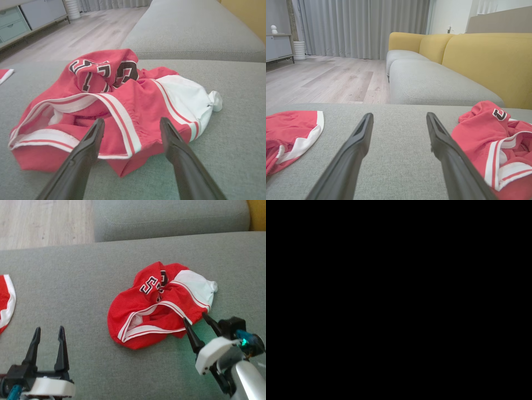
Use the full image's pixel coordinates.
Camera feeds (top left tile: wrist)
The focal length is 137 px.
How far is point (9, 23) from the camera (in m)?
1.637
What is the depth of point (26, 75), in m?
0.395
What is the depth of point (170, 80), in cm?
22.8
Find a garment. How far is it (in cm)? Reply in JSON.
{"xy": [124, 105], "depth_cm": 15.5}
